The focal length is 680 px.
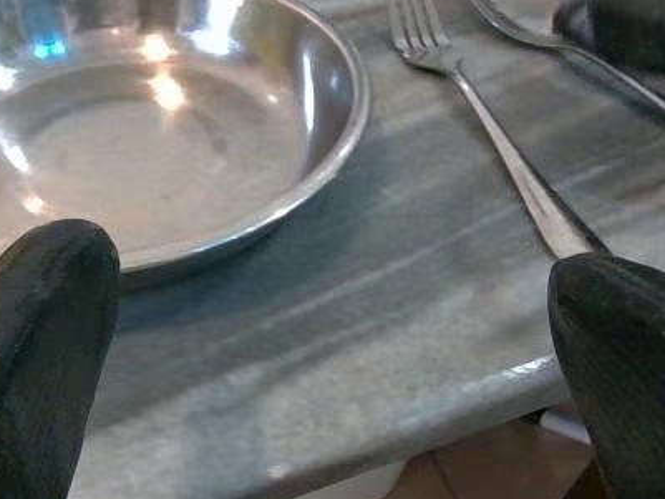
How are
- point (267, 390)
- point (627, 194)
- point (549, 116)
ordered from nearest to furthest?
point (267, 390), point (627, 194), point (549, 116)

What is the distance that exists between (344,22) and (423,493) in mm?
729

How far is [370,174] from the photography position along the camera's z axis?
0.23 meters

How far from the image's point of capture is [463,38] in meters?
0.29

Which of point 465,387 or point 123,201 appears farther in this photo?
point 123,201

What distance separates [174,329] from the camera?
17.6 cm

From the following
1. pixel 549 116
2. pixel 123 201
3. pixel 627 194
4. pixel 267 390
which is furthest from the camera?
pixel 549 116

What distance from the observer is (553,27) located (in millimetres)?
286

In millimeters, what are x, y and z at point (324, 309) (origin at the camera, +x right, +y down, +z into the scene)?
(-2, 16, 186)

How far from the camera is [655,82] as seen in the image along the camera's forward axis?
0.886 feet

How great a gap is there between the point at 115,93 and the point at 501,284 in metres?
0.15

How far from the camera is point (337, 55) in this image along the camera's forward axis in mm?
222

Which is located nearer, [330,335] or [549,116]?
[330,335]

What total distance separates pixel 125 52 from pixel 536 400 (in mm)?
184

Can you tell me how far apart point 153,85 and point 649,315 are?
201mm

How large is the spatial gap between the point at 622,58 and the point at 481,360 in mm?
144

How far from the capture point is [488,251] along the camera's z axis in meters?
0.21

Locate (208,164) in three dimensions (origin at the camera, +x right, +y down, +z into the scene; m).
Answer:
(-0.041, -0.028, 0.218)

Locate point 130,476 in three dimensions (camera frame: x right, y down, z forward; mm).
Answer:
(-45, 51, 149)

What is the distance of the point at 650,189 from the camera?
0.23m

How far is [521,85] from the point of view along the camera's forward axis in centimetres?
27.3

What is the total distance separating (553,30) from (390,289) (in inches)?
6.27

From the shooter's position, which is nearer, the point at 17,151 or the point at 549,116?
the point at 17,151
